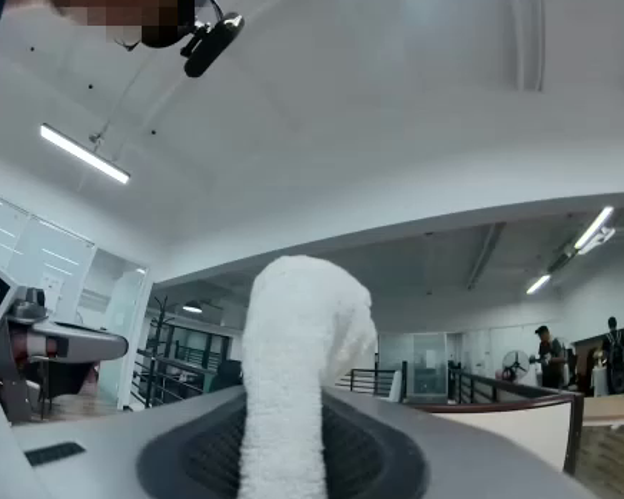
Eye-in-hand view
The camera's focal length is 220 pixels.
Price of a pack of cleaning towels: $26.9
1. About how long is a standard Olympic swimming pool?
50 metres
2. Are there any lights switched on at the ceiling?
Yes, there are.
3. Estimate depth: the spot at column 146, row 421. Measure in cm.
4 centimeters
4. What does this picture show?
A close-up, wide-angle view of a fuzzy white strip of material standing over a grey and black surface, inside a large room with a pale ceiling and railings.
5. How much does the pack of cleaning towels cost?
The pack of cleaning towels costs $26.9.
